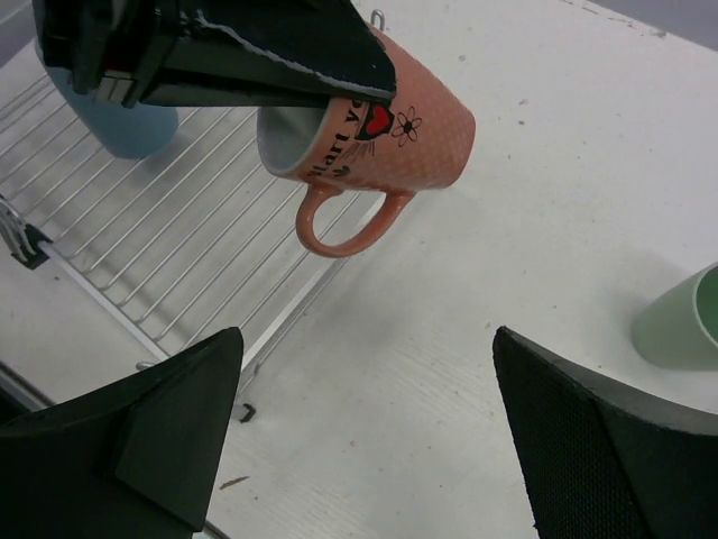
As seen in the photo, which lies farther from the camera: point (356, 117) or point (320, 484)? Point (320, 484).
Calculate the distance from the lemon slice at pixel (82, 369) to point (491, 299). No lemon slice in view, so I can't say.
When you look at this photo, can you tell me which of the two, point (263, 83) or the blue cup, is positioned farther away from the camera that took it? The blue cup.
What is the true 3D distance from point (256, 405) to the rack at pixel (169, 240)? 190 mm.
